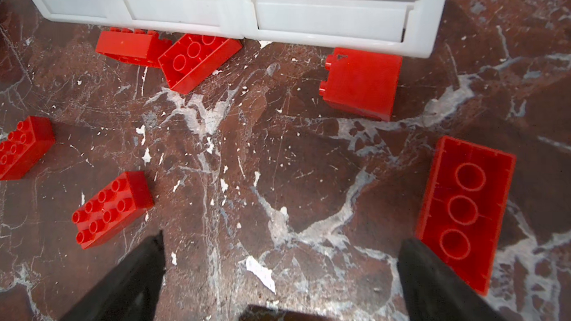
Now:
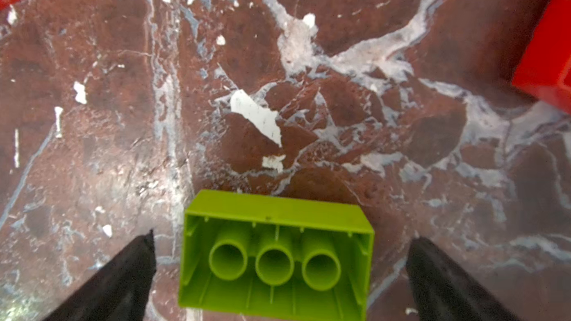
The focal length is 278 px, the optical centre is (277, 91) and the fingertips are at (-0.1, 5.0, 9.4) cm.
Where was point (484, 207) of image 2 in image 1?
out of view
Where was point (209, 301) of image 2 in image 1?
out of view
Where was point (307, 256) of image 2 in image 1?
out of view
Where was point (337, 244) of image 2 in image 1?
out of view
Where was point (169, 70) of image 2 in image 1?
[215, 244]
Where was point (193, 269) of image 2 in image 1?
out of view
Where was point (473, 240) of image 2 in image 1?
out of view
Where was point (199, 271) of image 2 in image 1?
out of view
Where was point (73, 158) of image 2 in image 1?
[170, 298]
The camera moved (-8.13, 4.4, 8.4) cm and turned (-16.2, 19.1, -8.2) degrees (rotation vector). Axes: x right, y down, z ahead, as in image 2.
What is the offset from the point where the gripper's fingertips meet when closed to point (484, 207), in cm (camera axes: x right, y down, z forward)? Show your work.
In image 1: out of view, so can't triangulate
Depth by eye ≈ 11.3 cm
Right of the camera ≈ 8.5 cm
Down from the camera ≈ 4.5 cm
Offset = (right, down, depth) − fingertips = (8.5, 4.5, 11.3) − (-0.1, 5.0, 9.4) = (8.6, -0.5, 1.9) cm
If I closed now, would that point be between the fingertips? no
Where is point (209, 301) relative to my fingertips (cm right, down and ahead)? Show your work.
In image 1: out of view, so can't triangulate
Depth by eye ≈ 9.5 cm
Right of the camera ≈ -2.3 cm
Down from the camera ≈ 6.8 cm
Offset = (right, down, depth) − fingertips = (-2.3, 6.8, 9.5) − (-0.1, 5.0, 9.4) = (-2.2, 1.8, 0.1) cm
If I closed now, would that point be between the fingertips? maybe
